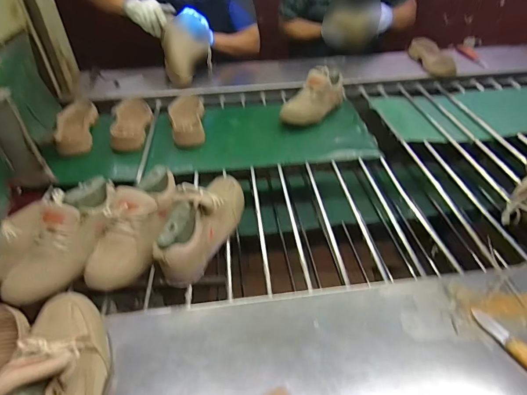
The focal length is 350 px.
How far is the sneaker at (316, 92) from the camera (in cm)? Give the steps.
Edge pixels: (336, 69), (293, 125)
Actual size across the line of sight ≈ 21.4 cm
Size in pixels = sqrt((336 - 293)^2 + (125 - 69)^2) = 71 px
Distance = focal length * actual size / size in pixels = 350 * 21.4 / 71 = 105.5 cm
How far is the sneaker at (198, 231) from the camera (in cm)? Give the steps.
Edge pixels: (222, 175), (175, 287)
Actual size across the line of sight ≈ 23.0 cm
Size in pixels = sqrt((222 - 175)^2 + (287 - 175)^2) = 121 px
Distance = focal length * actual size / size in pixels = 350 * 23.0 / 121 = 66.5 cm
